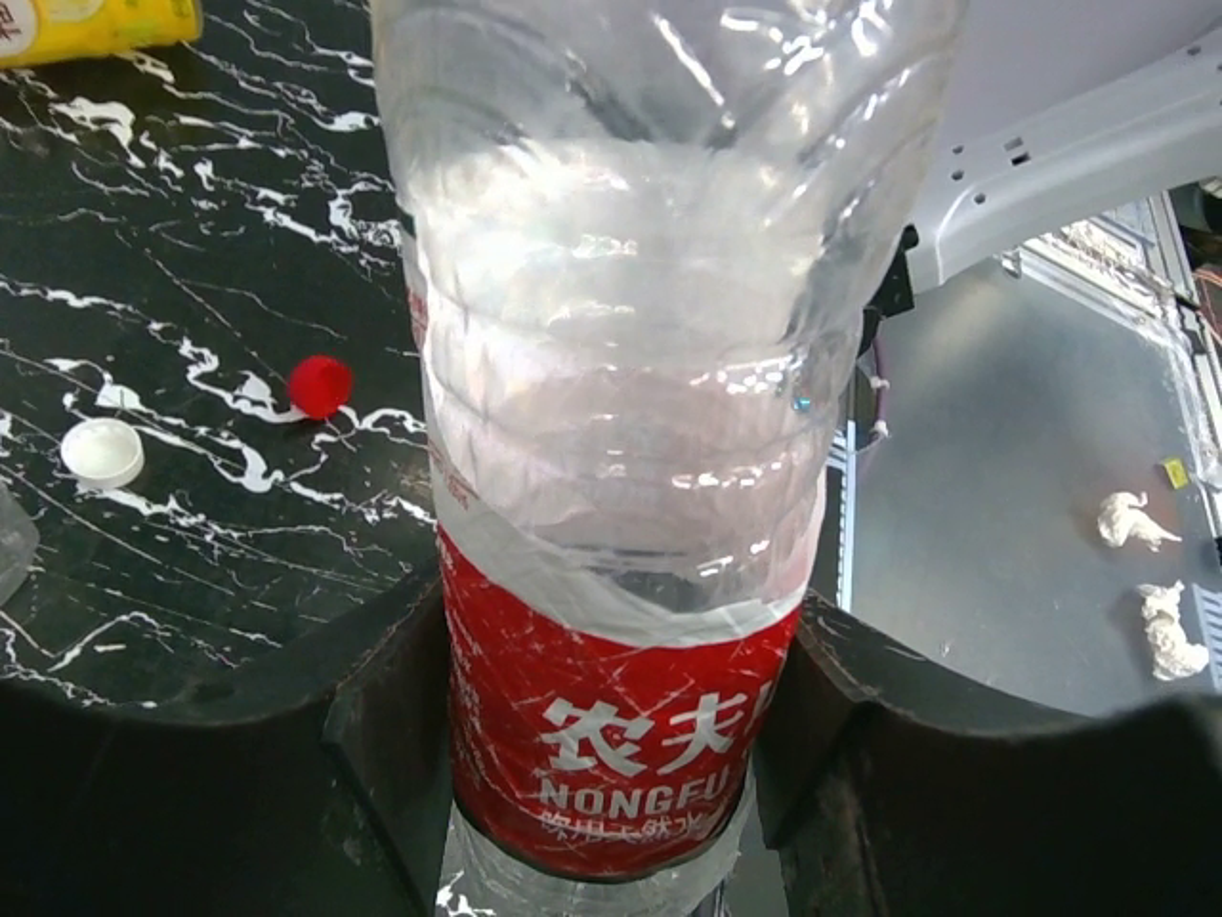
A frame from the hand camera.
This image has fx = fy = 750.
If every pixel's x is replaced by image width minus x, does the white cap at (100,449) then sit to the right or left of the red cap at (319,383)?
right
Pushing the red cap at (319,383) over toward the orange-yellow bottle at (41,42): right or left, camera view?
left
